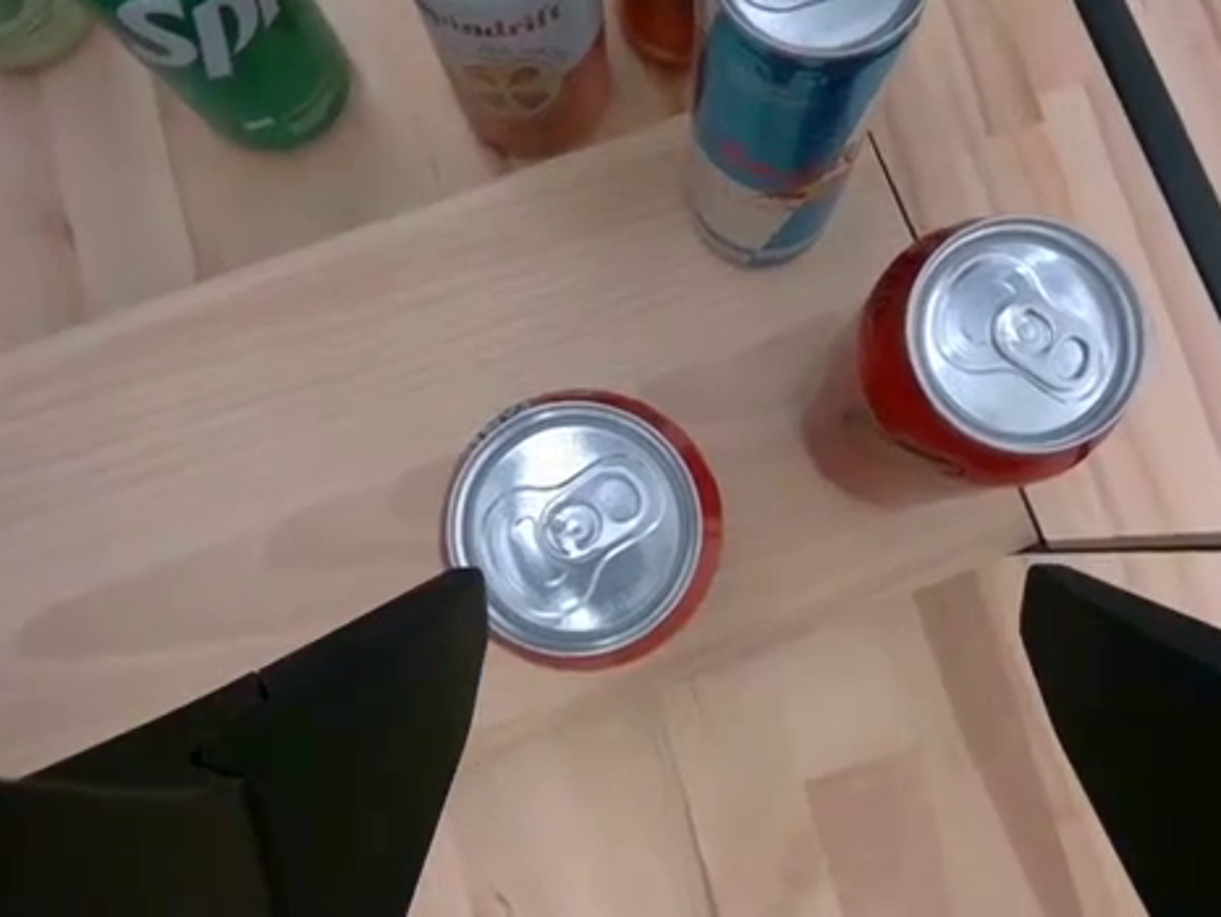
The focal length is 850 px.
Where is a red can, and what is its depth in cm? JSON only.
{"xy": [991, 352], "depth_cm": 18.9}
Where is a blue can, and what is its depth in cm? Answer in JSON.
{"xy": [805, 30], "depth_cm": 18.6}
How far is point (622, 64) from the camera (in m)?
0.371
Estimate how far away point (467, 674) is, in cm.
9.8
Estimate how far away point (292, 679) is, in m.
0.073
